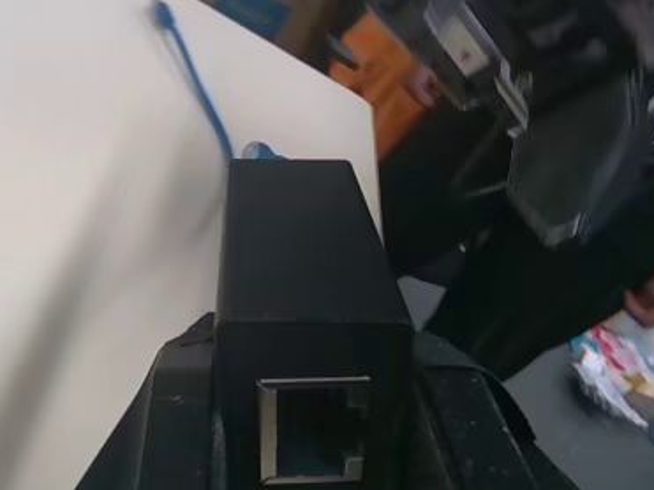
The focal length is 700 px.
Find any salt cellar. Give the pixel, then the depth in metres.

No salt cellar in this image.

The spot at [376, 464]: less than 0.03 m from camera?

No.

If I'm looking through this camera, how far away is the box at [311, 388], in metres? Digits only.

0.07

